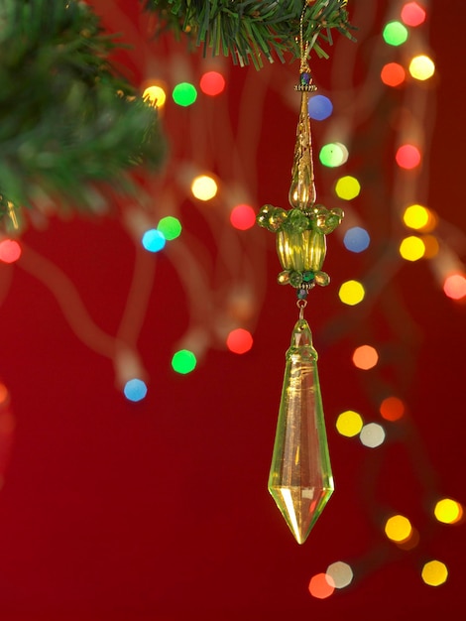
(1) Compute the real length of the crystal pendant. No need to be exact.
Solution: 8 centimeters
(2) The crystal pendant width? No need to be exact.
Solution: 2 centimeters
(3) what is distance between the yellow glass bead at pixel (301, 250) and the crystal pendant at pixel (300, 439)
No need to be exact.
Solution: 6 centimeters
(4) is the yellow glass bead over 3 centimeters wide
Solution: No
